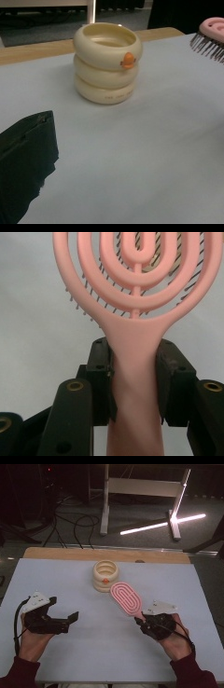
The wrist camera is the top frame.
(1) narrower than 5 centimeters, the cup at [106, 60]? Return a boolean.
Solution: false
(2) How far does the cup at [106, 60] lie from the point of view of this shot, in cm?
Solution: 27.0 centimeters
